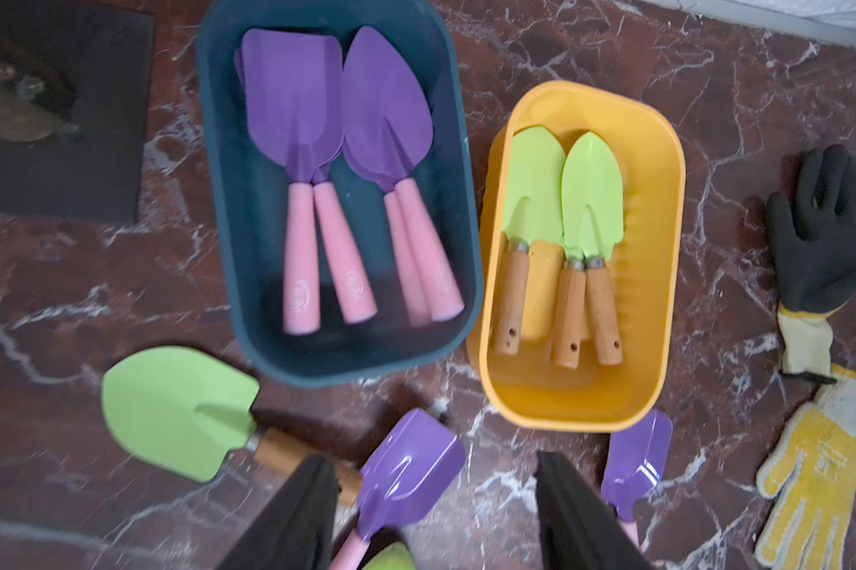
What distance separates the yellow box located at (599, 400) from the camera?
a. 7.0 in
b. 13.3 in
b.
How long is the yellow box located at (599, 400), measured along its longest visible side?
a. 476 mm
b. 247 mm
b.
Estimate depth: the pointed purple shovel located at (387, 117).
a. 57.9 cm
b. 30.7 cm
b.
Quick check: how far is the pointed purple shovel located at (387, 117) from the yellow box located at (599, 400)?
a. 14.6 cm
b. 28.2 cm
b.
